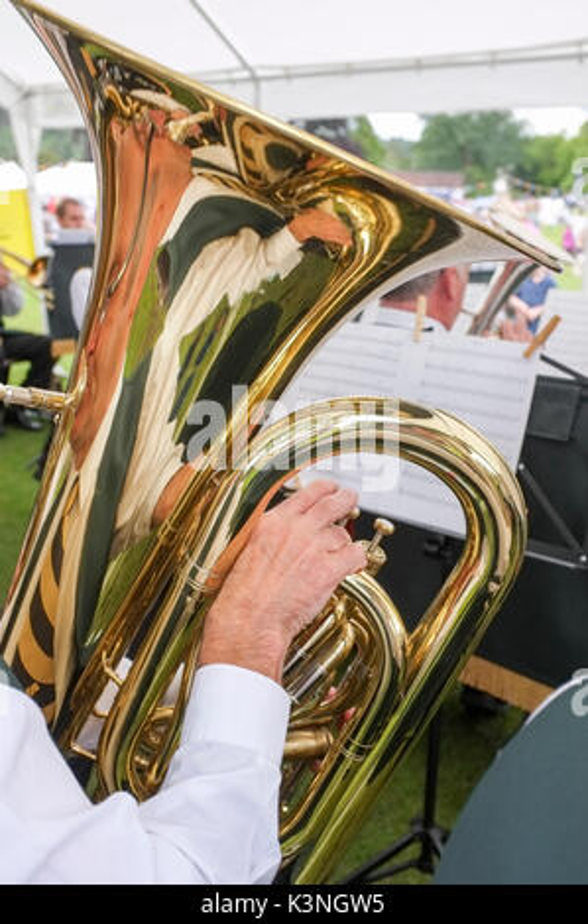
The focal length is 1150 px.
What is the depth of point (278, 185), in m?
0.982
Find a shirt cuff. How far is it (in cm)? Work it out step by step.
Pixel: (236, 710)
Opposite edges: (191, 694), (286, 728)
Span in the image = √((286 - 191)² + (728 - 694)²) = 101 px
Physical span ≈ 8.5 cm
Depth = focal length × physical span / span in the image = 1150 × 8.5 / 101 = 96.8 cm
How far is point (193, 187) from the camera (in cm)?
100.3
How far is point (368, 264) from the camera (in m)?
1.025
